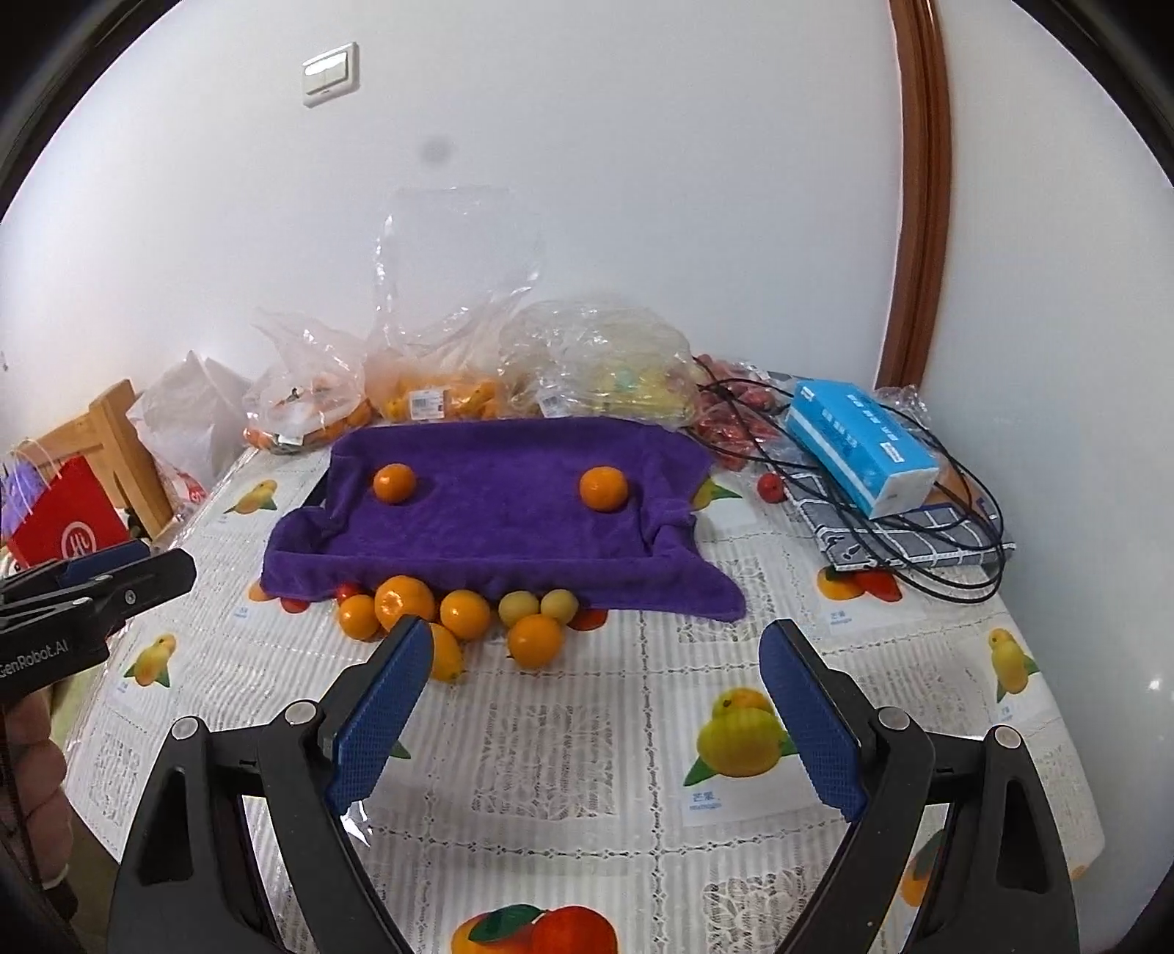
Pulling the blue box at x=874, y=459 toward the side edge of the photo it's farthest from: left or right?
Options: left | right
left

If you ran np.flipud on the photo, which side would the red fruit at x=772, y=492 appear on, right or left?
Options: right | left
right

